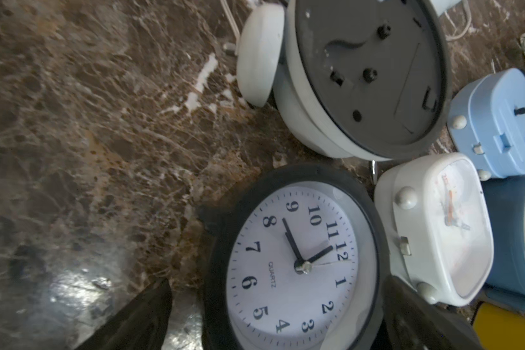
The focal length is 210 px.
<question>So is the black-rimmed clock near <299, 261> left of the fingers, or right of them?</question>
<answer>right</answer>
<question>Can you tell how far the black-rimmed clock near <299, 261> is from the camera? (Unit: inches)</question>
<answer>4.4</answer>
